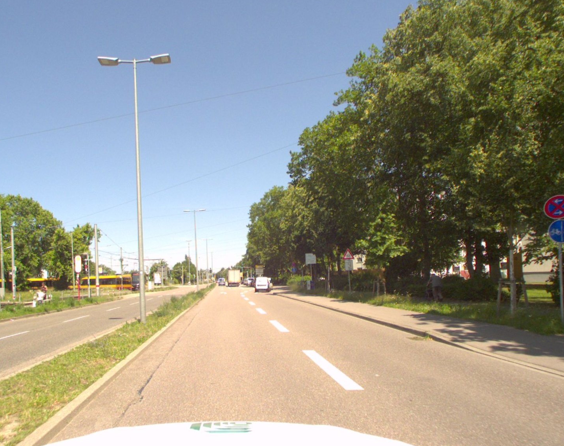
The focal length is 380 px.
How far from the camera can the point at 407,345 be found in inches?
355

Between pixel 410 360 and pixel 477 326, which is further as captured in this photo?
pixel 477 326

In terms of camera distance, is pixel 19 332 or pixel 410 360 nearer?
pixel 410 360

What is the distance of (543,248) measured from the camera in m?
39.1

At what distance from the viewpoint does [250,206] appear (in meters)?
80.3

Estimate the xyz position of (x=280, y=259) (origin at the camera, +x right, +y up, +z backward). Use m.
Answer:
(-0.82, -7.50, -80.30)

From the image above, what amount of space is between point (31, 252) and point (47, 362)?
70640 mm

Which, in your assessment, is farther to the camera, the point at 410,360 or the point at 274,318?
the point at 274,318

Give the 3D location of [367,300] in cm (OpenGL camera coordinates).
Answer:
(455, -429, -2173)

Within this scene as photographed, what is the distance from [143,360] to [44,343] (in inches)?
177

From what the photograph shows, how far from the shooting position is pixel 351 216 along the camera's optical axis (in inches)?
1357

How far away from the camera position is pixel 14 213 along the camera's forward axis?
6915cm

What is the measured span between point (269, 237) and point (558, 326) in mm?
62152

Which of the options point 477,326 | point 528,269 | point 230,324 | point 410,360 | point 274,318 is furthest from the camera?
point 528,269

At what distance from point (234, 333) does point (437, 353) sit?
16.9 ft

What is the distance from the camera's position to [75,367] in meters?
5.74

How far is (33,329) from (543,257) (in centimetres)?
4385

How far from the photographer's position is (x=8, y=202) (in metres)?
69.1

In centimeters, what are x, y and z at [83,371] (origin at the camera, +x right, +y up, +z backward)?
(-313, -228, -533)

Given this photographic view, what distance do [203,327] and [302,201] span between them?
36.9m

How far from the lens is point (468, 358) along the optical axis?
7.79 m

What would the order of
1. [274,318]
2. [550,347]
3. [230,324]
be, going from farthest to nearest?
1. [274,318]
2. [230,324]
3. [550,347]

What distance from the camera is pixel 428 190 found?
83.9 feet
